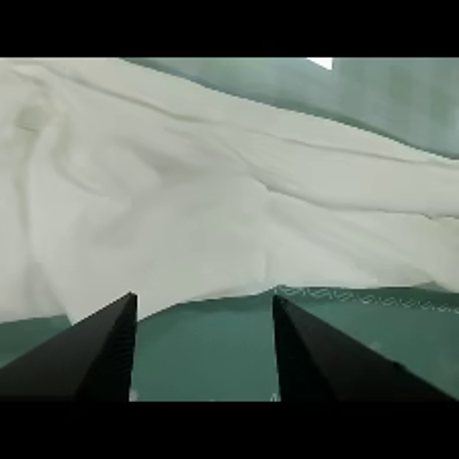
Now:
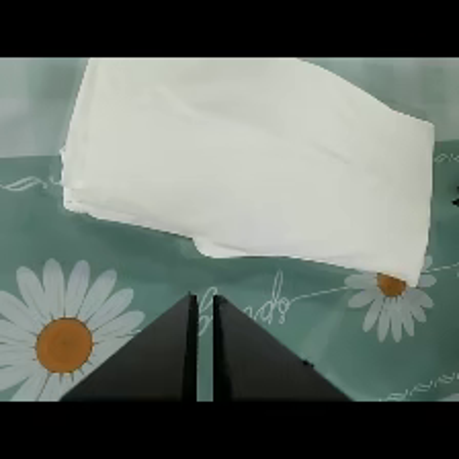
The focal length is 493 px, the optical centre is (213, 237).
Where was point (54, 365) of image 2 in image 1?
out of view
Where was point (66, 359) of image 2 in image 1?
out of view
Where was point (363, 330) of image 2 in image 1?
out of view
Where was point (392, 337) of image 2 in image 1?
out of view
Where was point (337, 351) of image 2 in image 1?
out of view
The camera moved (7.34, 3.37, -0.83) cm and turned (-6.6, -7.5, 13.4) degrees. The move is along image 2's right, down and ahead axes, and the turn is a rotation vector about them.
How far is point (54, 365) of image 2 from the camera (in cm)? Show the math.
Match in image 1: out of view, so can't triangulate
Depth ≈ 33.5 cm
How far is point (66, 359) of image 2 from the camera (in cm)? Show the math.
Match in image 1: out of view, so can't triangulate
Depth ≈ 33.9 cm
